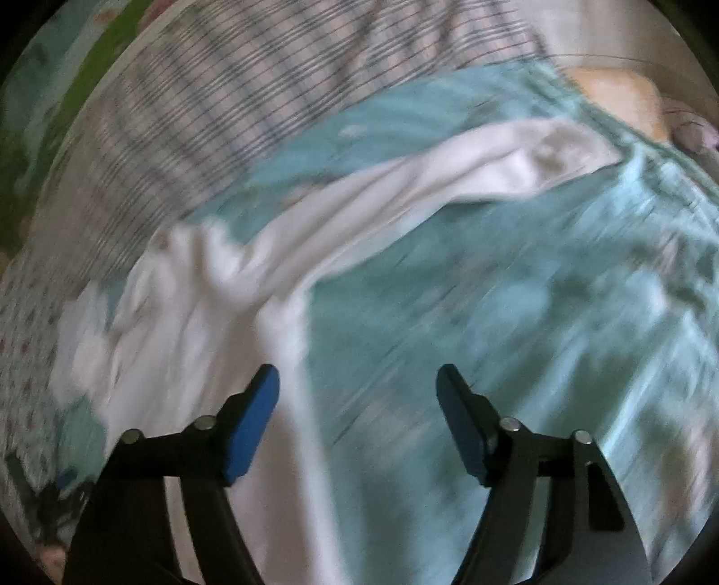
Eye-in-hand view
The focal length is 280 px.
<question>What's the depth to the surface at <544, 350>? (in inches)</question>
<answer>5.6 inches</answer>
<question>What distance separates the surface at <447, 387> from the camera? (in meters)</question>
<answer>0.097 meters</answer>
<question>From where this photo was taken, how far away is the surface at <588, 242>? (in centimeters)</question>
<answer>15.9 centimeters</answer>
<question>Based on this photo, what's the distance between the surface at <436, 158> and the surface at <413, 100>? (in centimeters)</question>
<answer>16.6 centimeters</answer>
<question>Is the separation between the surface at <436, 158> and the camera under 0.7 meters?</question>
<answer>Yes</answer>
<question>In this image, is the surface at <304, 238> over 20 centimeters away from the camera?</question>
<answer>Yes</answer>
